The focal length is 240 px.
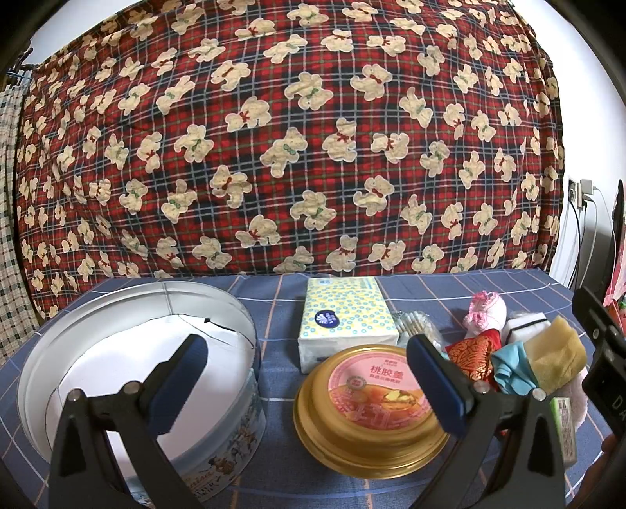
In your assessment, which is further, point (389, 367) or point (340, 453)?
point (389, 367)

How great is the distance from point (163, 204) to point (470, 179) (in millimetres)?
611

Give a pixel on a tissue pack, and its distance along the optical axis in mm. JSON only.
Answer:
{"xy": [346, 321], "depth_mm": 221}

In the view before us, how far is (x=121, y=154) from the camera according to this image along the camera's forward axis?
327 mm

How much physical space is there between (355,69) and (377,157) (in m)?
0.166

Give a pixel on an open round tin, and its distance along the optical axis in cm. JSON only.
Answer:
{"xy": [137, 376], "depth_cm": 19.1}

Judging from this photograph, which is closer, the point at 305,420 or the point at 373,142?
the point at 305,420

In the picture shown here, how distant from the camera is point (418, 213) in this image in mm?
418

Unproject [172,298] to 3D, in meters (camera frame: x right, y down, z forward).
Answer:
(-0.182, 0.041, 0.289)

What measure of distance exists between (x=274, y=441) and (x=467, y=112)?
23.79 inches

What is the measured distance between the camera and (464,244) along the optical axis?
0.442 meters

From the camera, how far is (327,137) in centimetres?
34.7

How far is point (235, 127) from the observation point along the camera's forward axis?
32.9 centimetres

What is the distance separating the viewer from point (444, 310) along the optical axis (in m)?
0.326

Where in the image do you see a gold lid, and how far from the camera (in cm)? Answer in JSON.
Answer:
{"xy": [368, 403], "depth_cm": 13.1}

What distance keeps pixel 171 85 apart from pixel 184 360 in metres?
0.471

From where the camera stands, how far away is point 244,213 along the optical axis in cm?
39.4

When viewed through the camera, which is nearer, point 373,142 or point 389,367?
point 389,367

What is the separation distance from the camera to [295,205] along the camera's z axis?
39.3cm

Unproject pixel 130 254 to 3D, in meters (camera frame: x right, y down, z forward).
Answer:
(-0.396, -0.030, 0.435)
